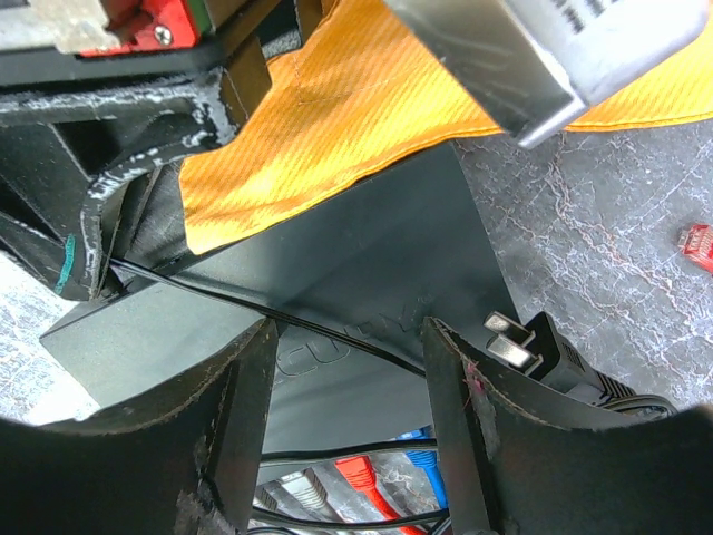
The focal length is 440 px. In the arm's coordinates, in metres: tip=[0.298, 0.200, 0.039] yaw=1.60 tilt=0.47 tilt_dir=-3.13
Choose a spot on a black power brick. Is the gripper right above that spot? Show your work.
Black power brick: at (557, 357)
Going straight down, the gripper lands at: (348, 324)
Gap right in the picture ≈ 0.062 m
Gap up in the picture ≈ 0.003 m
Picture right, in the arm's axes = (cos(yaw), sin(yaw)) = (cos(1.60), sin(1.60)) = (-0.029, 1.000)
Picture up, in the arm's axes = (-sin(yaw), cos(yaw)) = (-1.000, -0.029)
Move = gap right × picture right + gap up × picture up = 0.062 × (-0.029, 1.000) + 0.003 × (-1.000, -0.029) = (-0.005, 0.062) m
Target = tip + move = (0.298, 0.200) + (-0.005, 0.062) = (0.293, 0.262) m
Distance to move = √((-0.005)² + 0.062²) = 0.062 m
Lined up (within 0.02 m)? 0.062 ≥ 0.02, so no
